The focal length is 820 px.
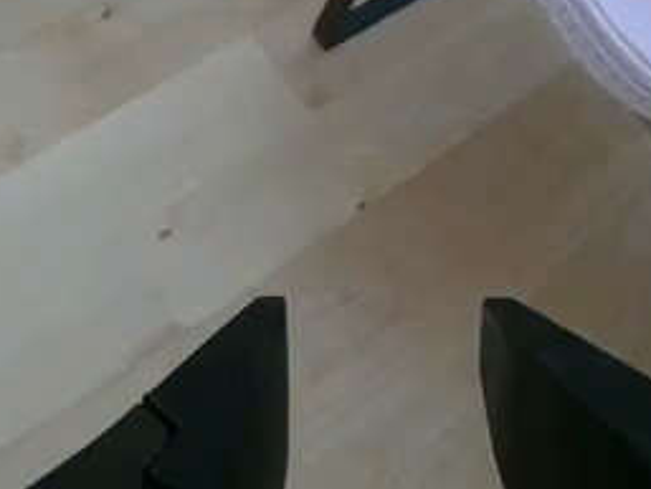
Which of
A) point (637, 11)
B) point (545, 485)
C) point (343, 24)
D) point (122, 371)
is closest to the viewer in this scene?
point (545, 485)

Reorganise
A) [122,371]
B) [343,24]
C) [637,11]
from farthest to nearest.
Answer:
[343,24], [122,371], [637,11]

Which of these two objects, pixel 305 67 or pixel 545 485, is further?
pixel 305 67

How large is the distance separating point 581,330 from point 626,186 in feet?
0.247

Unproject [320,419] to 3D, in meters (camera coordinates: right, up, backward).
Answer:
(-0.002, -0.069, -0.334)

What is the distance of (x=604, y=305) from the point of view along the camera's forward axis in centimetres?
37.4

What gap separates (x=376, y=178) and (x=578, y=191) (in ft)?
0.323

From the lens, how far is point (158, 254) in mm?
332

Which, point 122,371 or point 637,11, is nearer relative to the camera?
point 637,11

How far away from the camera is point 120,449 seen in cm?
6.7

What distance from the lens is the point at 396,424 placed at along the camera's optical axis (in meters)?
0.341

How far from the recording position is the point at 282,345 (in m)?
0.092

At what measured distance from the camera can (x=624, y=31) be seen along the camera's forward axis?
0.647ft

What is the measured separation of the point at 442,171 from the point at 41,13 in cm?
18.8

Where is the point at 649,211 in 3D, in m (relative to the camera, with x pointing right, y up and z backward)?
(0.154, 0.016, -0.390)

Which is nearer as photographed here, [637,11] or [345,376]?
[637,11]

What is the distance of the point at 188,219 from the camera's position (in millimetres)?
338

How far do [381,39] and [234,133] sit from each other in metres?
0.085

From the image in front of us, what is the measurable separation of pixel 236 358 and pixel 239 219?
25.9 cm

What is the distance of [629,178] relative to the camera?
0.392 meters

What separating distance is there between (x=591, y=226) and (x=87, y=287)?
0.226 meters

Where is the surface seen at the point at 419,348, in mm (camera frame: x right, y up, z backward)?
(39, -43, -350)

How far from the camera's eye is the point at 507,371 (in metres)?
0.095
